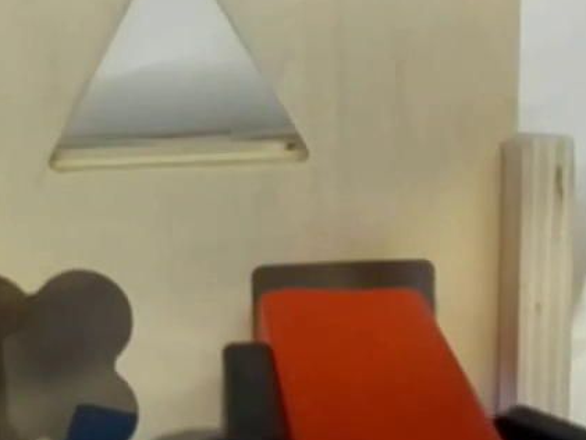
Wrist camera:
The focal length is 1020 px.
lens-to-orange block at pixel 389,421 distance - 0.14 metres
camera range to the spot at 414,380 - 0.15 metres
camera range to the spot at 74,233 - 0.18 metres
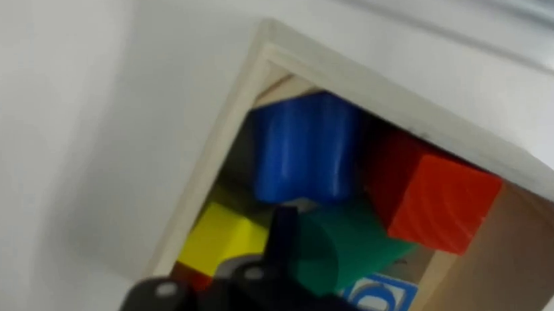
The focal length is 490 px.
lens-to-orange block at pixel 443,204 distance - 0.13 metres
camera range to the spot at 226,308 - 0.11 metres
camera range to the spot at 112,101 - 0.19 metres
